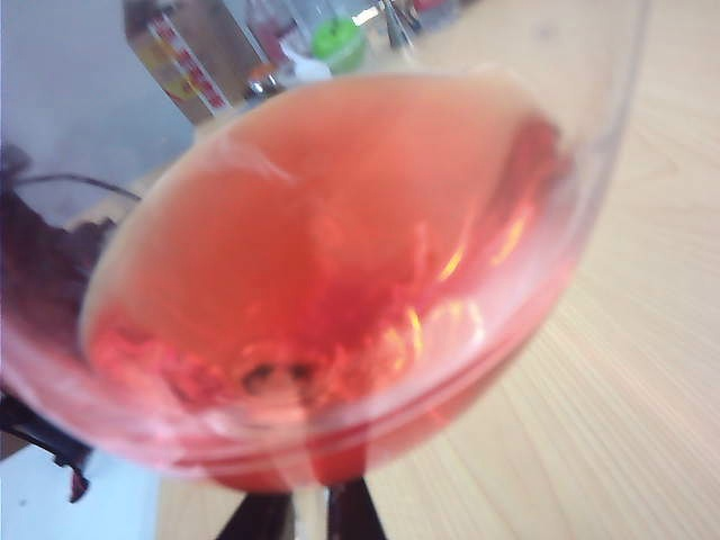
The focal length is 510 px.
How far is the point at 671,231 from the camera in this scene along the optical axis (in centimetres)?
31.6

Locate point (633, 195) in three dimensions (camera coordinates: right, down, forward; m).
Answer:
(0.184, -0.050, 0.354)

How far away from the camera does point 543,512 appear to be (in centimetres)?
23.6

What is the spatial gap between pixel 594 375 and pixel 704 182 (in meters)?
0.158

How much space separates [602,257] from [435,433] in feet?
0.508

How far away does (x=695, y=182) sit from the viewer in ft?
1.095

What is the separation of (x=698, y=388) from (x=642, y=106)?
27.2cm

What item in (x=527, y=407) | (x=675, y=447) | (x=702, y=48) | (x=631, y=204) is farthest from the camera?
(x=702, y=48)

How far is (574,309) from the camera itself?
31.1 centimetres

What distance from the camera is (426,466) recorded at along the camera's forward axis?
0.934ft

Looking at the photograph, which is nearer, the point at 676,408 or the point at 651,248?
the point at 676,408

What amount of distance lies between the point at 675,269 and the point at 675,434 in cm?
10.5

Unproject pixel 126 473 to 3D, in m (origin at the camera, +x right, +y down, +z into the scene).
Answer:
(-0.199, 0.170, 0.427)

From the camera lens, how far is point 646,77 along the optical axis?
0.451 meters

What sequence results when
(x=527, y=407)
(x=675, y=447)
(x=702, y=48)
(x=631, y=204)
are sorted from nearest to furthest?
(x=675, y=447) < (x=527, y=407) < (x=631, y=204) < (x=702, y=48)

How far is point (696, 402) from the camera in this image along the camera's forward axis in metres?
0.236

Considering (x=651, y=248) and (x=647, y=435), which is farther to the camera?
(x=651, y=248)

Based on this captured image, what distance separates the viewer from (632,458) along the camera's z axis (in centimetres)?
23.3

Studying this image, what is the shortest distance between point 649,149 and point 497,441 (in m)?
0.252

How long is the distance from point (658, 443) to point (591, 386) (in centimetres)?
4.4

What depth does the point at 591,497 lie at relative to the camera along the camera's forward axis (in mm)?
231

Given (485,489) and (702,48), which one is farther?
(702,48)

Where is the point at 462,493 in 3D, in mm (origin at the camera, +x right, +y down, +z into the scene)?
(49, 115, 263)
